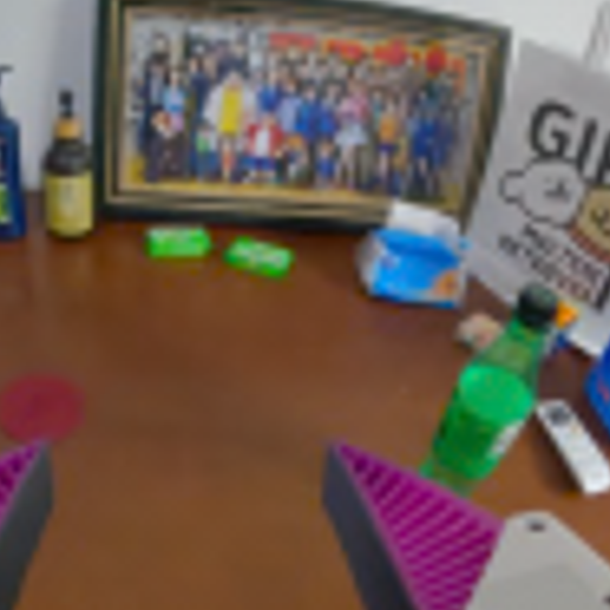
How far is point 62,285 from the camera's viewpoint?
2.214 feet

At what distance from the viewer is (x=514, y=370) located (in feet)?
1.30

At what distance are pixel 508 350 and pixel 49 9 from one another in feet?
2.46

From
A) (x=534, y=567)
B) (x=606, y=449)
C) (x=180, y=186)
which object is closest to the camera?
(x=534, y=567)

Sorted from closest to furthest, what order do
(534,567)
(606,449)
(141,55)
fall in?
1. (534,567)
2. (606,449)
3. (141,55)

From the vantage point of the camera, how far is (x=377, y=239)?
0.76 meters

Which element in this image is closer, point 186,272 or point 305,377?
point 305,377

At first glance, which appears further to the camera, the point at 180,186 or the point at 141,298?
the point at 180,186

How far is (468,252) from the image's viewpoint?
0.84m

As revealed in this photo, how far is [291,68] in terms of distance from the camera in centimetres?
76.4

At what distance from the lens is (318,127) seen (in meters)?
0.81

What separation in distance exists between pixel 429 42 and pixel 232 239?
419 millimetres

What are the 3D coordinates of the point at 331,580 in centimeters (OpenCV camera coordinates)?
(3.1, 23.0, 44.0)

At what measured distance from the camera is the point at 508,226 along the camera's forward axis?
0.78m

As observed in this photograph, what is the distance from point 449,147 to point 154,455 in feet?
2.10

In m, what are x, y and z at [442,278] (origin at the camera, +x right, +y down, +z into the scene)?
(0.188, -0.032, 0.762)

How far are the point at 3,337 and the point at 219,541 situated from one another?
1.109ft

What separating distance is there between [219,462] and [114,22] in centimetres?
57.6

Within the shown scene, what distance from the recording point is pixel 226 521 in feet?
1.53

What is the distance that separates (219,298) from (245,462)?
0.25 metres

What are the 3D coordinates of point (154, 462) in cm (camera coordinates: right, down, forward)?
(-13.3, 14.8, 50.3)

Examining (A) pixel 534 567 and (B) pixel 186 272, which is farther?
(B) pixel 186 272

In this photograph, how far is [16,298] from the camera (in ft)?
2.09
